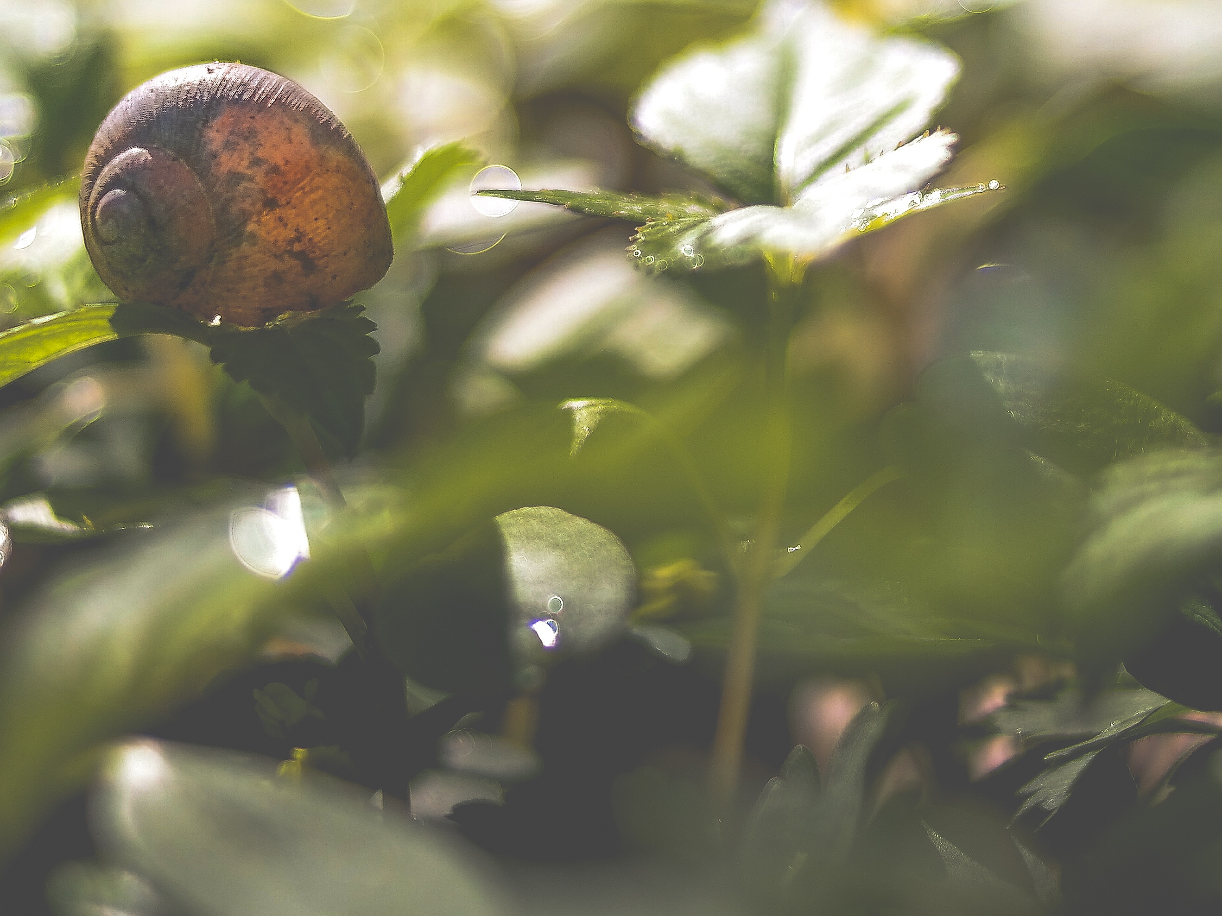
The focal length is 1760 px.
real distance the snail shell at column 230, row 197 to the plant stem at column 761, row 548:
59mm
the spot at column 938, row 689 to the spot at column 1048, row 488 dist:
25mm
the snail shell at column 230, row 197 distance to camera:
160mm
